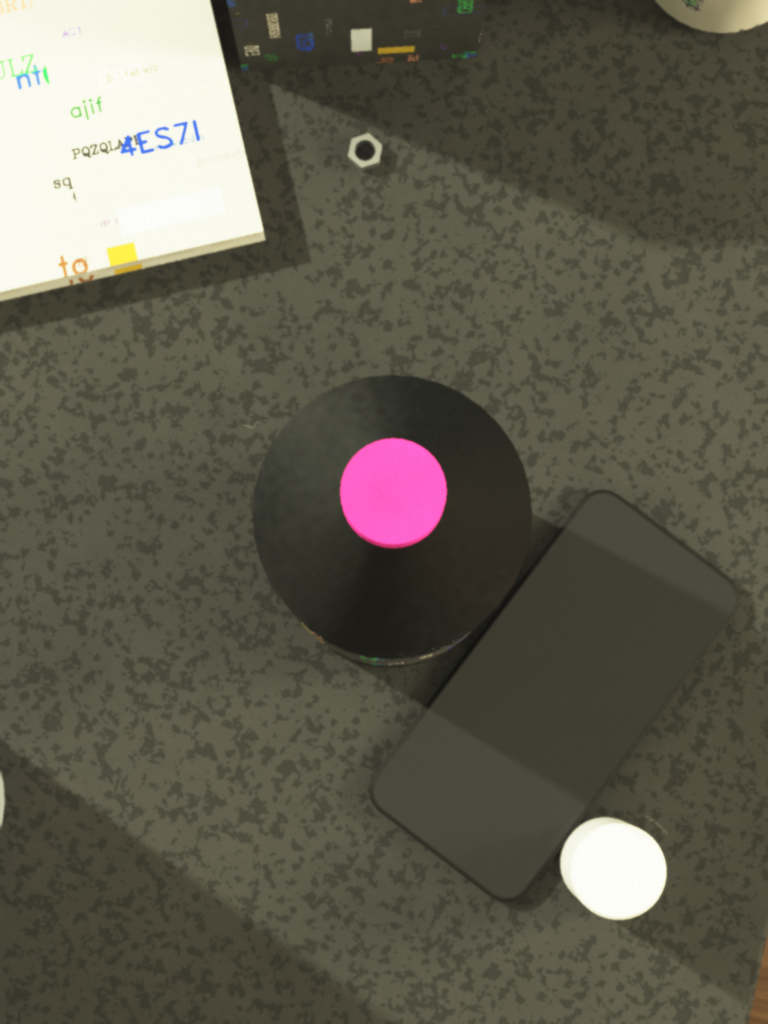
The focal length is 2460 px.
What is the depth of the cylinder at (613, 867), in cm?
92.6
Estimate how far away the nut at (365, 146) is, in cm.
103.6
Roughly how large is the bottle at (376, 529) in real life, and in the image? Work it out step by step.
Physical size ≈ 8.7 cm
Endpoints: (293, 613), (490, 416)
Size in the image = √((490 − 293)² + (613 − 416)²) = 279 px
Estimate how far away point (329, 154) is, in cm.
101.9
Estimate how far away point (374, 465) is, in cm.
69.6
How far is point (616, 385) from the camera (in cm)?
101.1
